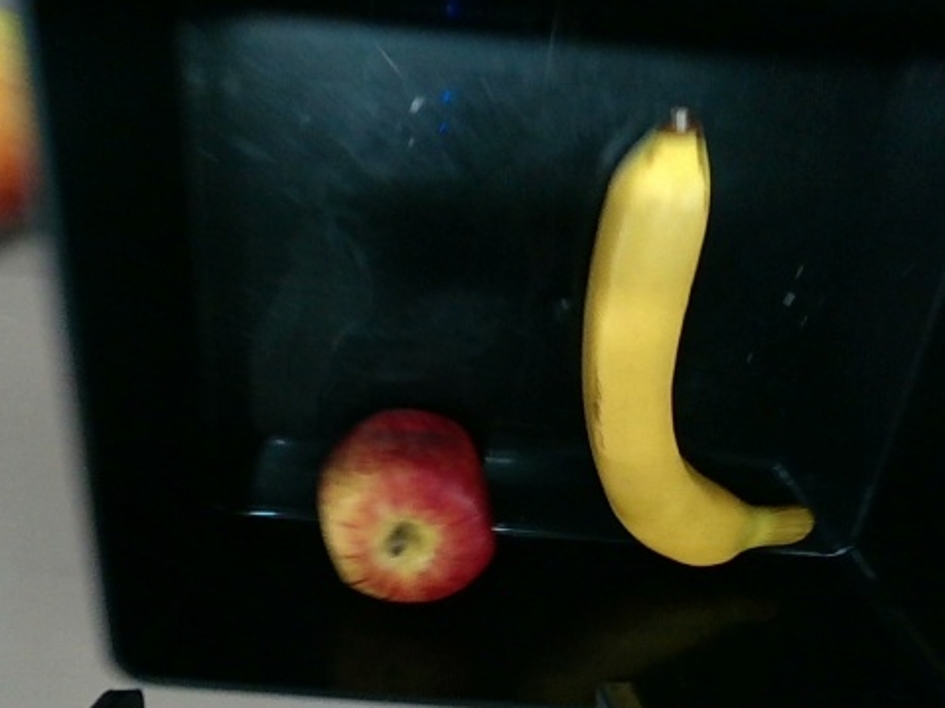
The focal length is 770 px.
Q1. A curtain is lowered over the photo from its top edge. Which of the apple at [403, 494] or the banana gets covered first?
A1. The banana.

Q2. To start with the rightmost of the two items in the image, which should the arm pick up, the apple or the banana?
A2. The banana.

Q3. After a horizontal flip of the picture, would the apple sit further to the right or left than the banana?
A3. Right.

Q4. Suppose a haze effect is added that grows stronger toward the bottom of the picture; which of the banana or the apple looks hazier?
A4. The apple.

